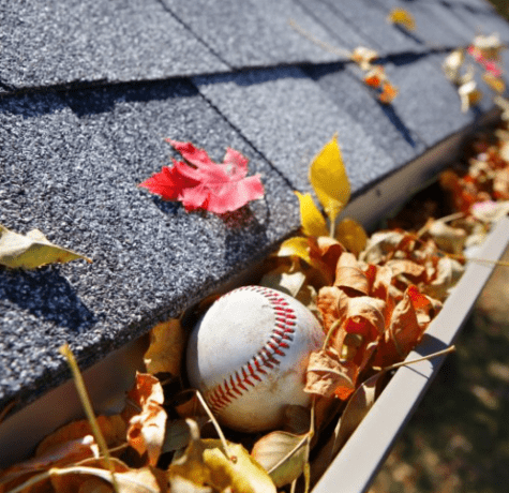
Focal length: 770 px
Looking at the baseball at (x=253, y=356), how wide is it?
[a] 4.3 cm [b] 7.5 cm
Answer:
b
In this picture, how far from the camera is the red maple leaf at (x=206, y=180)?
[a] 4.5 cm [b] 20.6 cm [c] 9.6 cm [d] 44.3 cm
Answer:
d
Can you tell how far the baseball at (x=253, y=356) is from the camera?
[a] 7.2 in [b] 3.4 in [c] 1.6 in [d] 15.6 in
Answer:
d
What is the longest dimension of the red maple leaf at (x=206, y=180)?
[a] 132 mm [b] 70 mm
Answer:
b
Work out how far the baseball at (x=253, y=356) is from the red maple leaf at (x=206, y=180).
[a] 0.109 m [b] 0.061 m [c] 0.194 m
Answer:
a
